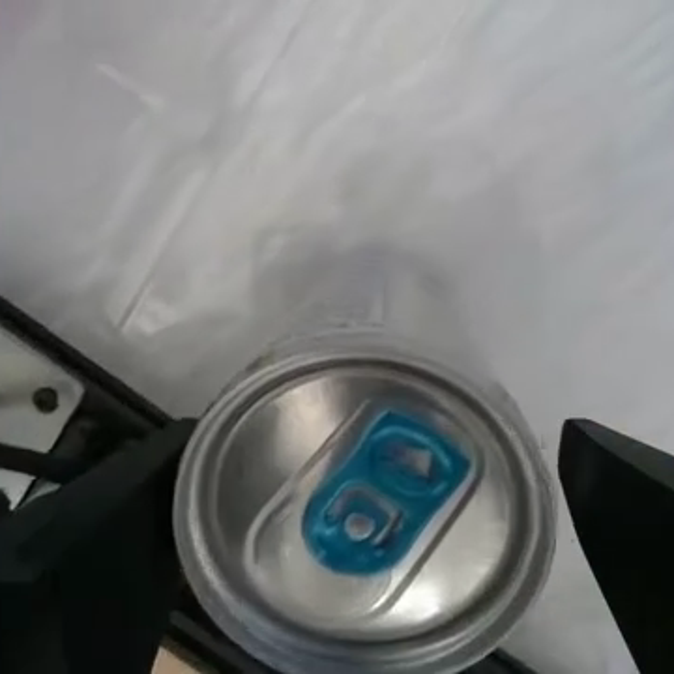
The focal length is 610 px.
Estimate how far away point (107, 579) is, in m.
0.073
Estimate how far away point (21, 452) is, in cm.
19.9
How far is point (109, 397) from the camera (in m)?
0.217
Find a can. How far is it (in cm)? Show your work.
Pixel: (366, 504)
Opposite edges: (175, 499), (553, 499)
Size in pixels = 553 − 175 = 378 px
Actual size ≈ 5.4 cm
Depth = focal length × actual size / size in pixels = 610 × 5.4 / 378 = 8.7 cm
